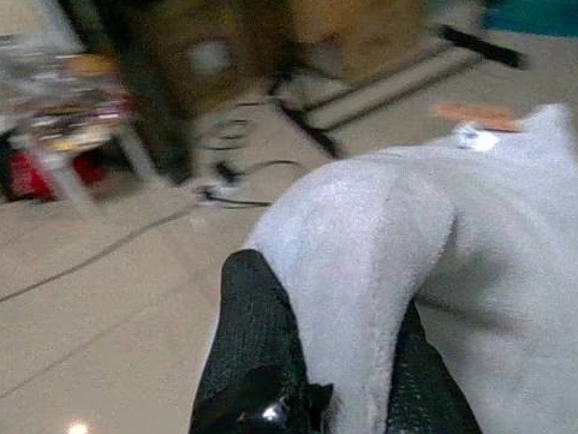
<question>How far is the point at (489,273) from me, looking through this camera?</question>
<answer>10.3 cm</answer>
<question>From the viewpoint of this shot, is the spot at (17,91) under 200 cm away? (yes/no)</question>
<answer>Yes</answer>
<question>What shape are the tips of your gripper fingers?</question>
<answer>Tapered with rounded ends</answer>
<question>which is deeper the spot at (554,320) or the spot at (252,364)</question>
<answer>The spot at (554,320)</answer>
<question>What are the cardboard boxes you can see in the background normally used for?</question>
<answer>Storing or shipping things</answer>
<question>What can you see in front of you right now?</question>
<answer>I can see my two black gripper fingers around a piece of pale grey-white fabric, above a tiled floor with cables, cardboard boxes and a cluttered white stool or small table in the blurry background.</answer>
